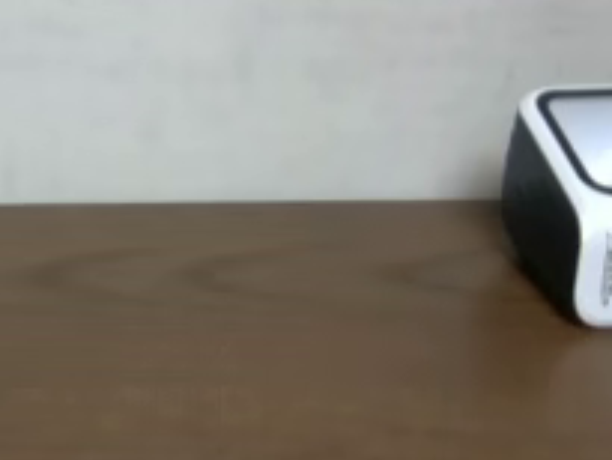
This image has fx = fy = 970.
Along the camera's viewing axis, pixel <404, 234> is 602 millimetres out.
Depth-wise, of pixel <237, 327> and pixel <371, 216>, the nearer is pixel <237, 327>.
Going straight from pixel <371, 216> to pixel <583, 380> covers 195 millimetres.
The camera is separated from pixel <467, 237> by 608 millimetres.
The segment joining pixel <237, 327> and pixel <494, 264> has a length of 165 millimetres.
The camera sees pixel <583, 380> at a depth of 471 millimetres.
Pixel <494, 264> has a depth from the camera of 576 millimetres.
